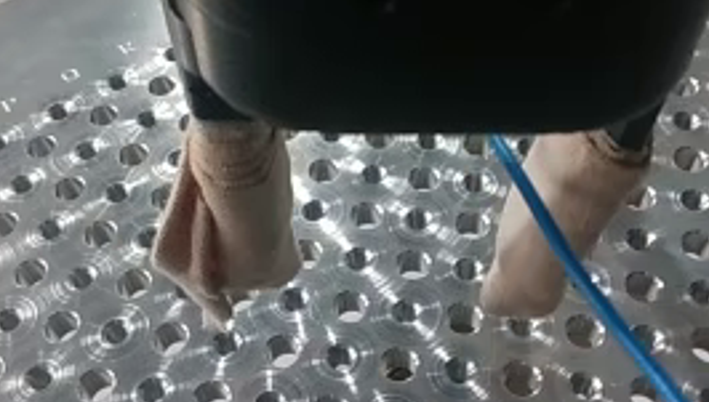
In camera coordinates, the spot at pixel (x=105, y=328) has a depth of 202 millimeters.
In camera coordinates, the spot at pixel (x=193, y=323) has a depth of 202 millimeters.
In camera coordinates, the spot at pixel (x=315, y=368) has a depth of 191 millimeters.
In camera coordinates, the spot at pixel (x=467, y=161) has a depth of 227 millimeters.
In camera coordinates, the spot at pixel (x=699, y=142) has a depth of 225 millimeters.
